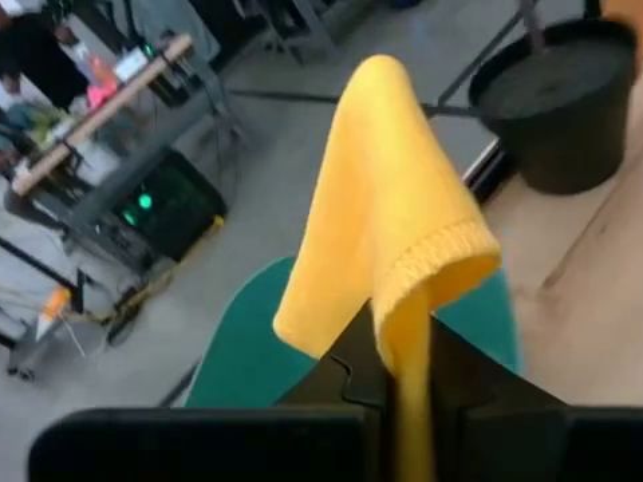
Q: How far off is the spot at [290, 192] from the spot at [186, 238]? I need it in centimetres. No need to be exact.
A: 73 cm
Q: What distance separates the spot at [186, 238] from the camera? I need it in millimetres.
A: 2723 mm
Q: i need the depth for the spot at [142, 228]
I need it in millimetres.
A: 2605 mm
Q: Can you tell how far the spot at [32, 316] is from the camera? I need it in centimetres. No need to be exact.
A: 307 cm
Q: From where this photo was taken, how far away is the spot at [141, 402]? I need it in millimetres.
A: 2000 mm
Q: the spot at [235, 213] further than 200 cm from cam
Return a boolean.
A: True
